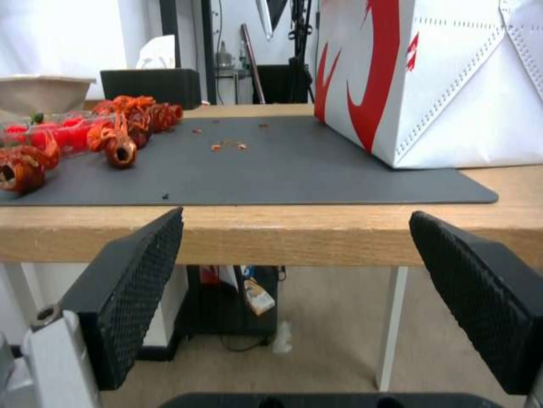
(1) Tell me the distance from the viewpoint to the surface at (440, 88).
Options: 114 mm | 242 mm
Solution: 242 mm
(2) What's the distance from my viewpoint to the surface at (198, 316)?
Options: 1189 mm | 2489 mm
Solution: 1189 mm
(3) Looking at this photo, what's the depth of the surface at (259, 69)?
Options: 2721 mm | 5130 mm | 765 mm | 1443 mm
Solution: 2721 mm
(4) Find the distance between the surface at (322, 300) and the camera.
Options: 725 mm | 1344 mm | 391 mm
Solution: 1344 mm
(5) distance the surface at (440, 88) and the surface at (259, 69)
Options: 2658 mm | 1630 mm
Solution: 2658 mm
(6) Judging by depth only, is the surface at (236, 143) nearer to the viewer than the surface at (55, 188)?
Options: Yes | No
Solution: No
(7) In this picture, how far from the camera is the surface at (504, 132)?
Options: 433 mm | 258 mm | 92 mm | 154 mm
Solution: 258 mm
